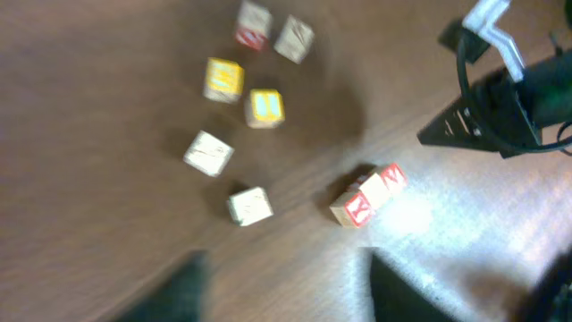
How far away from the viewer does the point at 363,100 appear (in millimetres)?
388

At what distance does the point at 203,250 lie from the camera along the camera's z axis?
288 millimetres

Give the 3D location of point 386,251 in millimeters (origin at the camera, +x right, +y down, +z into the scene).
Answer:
(124, 113, 361)

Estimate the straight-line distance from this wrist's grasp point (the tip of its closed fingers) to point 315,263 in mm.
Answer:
246

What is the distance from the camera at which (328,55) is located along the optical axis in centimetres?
38.1

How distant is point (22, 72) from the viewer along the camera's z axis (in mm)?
261

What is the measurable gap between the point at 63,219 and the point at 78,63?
149 millimetres

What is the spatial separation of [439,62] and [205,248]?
434 mm

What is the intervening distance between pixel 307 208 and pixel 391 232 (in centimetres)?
12.2

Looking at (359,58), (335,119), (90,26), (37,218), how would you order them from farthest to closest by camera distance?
(359,58) → (335,119) → (90,26) → (37,218)

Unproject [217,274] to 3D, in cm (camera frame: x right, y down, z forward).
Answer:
(-7.0, 11.2, 28.8)

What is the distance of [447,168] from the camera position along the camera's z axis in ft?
1.378

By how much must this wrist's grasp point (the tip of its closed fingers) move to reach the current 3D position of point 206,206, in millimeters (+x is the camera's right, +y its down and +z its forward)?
(-82, 12, 201)

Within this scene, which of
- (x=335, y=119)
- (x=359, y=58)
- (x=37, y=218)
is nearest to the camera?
(x=37, y=218)

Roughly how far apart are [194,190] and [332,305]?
0.649 ft

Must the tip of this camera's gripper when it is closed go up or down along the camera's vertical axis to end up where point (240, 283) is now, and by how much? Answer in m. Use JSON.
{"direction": "down", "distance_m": 0.090}

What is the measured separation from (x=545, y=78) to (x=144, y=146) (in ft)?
1.187

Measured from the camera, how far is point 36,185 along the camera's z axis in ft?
0.821

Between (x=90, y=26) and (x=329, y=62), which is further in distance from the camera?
(x=329, y=62)

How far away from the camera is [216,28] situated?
33.4cm

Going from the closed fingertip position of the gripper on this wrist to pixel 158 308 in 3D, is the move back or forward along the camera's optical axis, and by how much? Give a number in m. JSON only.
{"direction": "back", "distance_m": 0.034}

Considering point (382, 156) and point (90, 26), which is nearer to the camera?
point (90, 26)

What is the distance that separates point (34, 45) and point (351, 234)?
0.378 metres

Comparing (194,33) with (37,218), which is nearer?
(37,218)

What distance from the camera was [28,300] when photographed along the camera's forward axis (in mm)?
235

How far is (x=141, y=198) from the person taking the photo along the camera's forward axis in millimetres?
277

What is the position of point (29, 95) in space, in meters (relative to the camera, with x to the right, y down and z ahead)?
(-0.233, -0.060, 0.260)
